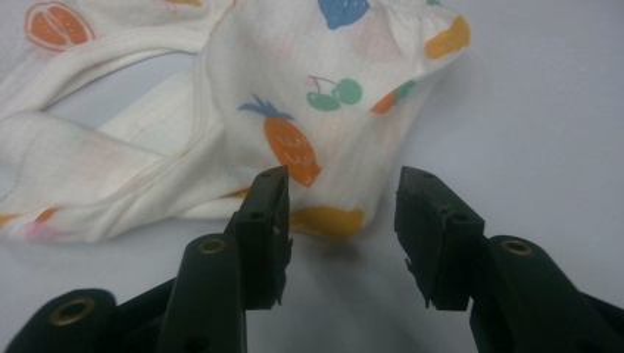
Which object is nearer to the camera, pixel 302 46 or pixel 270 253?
pixel 270 253

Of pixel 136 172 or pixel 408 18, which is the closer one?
pixel 136 172

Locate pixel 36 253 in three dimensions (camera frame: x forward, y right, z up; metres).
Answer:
(0.122, -0.106, -0.030)

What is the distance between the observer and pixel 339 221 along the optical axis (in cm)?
11.4

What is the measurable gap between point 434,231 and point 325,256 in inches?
2.29

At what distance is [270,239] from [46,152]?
13.4 cm

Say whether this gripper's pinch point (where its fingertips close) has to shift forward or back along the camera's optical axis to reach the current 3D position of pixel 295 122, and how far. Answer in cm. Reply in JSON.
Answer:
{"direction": "forward", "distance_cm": 1.9}

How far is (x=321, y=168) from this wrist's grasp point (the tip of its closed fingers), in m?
0.011

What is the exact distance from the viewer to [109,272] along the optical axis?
11.9 centimetres

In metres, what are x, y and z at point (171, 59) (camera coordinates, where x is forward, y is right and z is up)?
(0.172, -0.076, 0.063)

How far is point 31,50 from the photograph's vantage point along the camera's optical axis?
15.2 centimetres

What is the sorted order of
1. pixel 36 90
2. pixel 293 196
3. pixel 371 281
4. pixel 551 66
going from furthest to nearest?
pixel 551 66
pixel 36 90
pixel 371 281
pixel 293 196

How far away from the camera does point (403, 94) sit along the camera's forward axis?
0.433ft

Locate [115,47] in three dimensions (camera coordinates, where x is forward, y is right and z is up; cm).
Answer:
(16.7, -10.3, 6.7)

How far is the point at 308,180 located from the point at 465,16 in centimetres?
17.0

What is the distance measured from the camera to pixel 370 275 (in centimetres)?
12.2

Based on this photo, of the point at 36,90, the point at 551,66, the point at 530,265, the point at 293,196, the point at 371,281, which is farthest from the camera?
the point at 551,66

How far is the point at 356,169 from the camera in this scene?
0.331 feet

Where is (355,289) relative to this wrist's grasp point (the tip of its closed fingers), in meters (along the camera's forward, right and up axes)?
(0.007, 0.008, -0.036)

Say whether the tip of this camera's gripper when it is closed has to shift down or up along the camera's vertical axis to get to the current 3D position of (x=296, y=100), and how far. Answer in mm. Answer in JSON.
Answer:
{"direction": "up", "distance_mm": 40}

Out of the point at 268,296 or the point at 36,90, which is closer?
the point at 268,296

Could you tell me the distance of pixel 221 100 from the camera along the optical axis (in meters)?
0.119

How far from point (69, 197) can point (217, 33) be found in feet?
0.307

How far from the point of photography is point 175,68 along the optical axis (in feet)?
0.556

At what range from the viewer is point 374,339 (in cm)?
11.1

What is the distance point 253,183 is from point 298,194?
0.054ft

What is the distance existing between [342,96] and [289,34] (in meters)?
0.040
